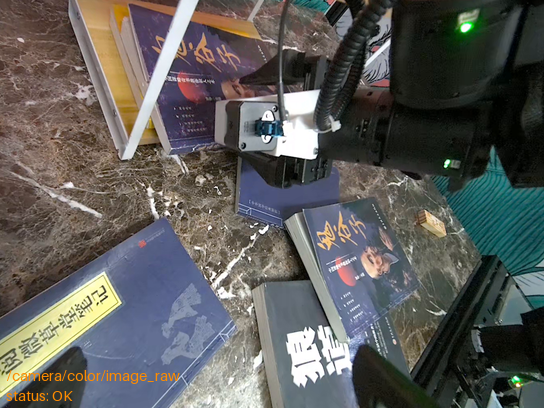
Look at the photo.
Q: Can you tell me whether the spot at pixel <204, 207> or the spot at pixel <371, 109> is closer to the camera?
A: spot at pixel <371, 109>
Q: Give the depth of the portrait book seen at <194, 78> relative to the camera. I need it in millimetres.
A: 287
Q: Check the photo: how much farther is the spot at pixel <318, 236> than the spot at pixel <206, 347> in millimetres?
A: 130
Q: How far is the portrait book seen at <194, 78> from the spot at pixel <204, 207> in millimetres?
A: 135
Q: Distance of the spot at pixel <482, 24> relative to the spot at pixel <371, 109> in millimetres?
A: 79
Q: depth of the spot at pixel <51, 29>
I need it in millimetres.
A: 279
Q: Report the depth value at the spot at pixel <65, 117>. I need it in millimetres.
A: 252
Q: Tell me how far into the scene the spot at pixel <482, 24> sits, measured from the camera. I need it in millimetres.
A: 150
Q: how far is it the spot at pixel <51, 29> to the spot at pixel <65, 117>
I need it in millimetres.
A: 121
